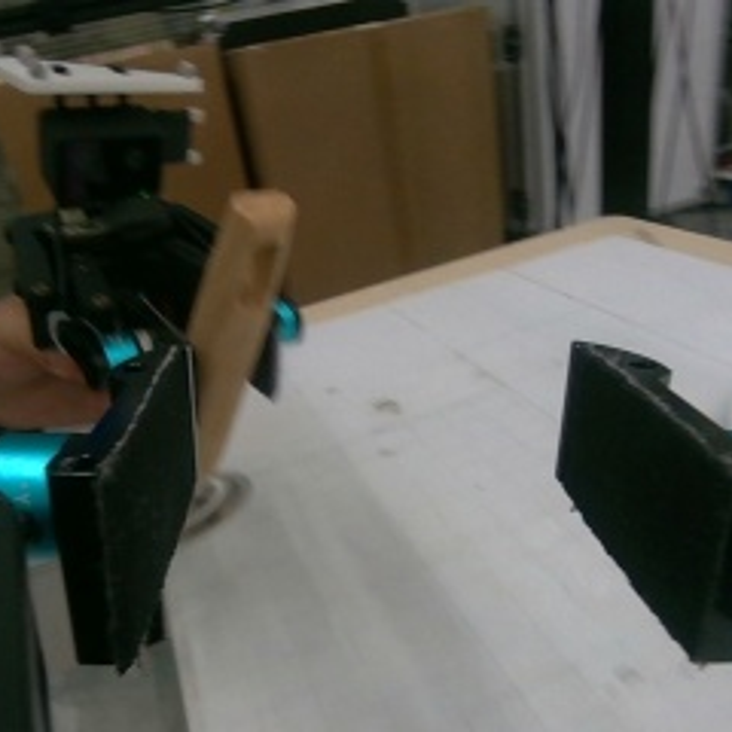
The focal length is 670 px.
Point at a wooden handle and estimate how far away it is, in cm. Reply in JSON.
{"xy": [254, 236], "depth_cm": 14.9}
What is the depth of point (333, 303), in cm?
69.3
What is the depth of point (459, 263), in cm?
73.9
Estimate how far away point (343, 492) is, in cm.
38.4
